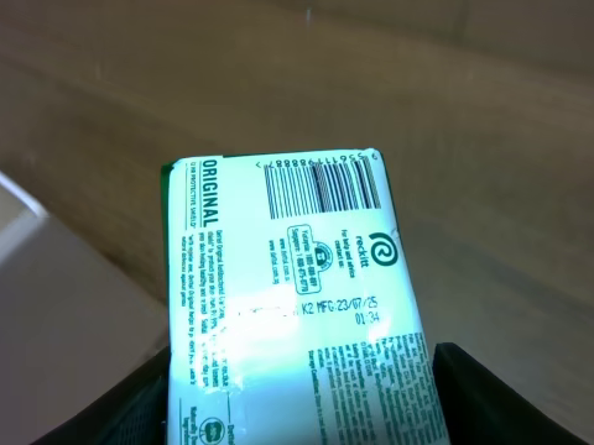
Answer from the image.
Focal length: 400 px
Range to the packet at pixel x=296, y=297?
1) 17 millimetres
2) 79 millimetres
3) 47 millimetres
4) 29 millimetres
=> 2
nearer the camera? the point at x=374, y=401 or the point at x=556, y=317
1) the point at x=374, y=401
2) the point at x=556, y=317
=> 1
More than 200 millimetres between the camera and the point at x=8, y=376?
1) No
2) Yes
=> 1
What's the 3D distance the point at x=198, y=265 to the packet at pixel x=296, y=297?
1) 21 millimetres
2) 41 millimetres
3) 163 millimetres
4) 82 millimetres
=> 1
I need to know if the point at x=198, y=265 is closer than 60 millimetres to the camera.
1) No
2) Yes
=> 1
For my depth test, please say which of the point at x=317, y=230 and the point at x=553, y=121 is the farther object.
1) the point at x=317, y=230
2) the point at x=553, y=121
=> 2
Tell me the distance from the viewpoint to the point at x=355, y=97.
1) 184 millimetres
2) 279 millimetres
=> 2
